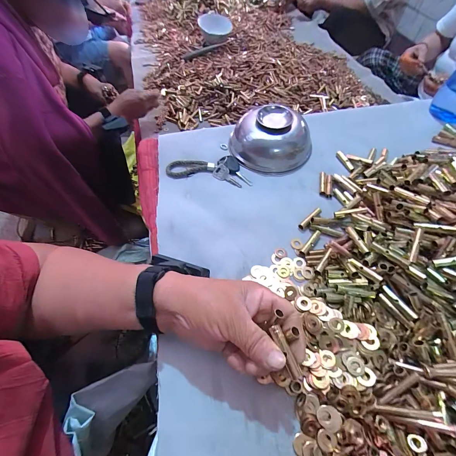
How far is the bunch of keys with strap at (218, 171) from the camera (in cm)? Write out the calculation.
Opposite edges: (165, 172), (252, 184)
Physical size ~ 14.2 cm
Size in the image = sqrt((252 - 165)**2 + (184 - 172)**2) = 88 px
Focal length ~ 250 px
Depth = focal length * physical size / size in the image = 250 * 14.2 / 88 = 40.3 cm
